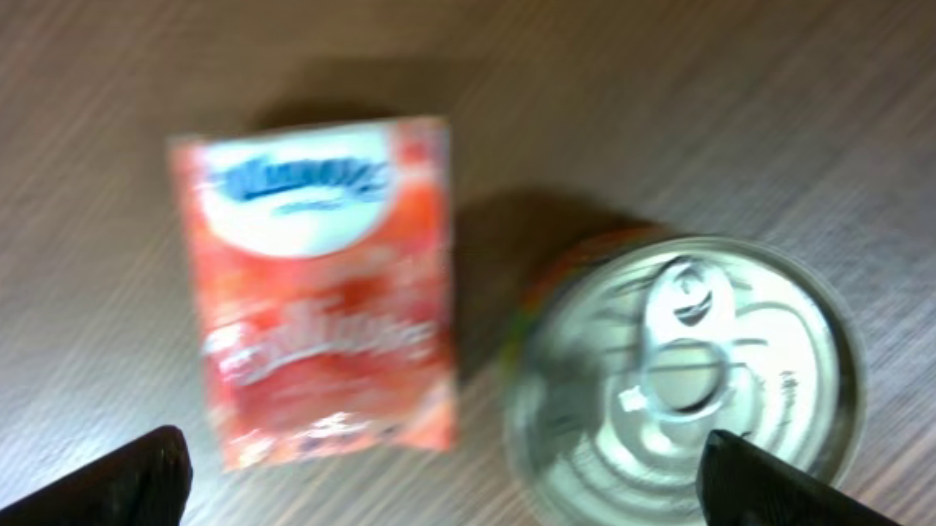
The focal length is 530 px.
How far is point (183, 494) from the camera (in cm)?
9.5
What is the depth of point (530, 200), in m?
0.139
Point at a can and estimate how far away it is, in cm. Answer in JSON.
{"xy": [683, 337], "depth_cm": 11.1}
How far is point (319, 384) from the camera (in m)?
0.111
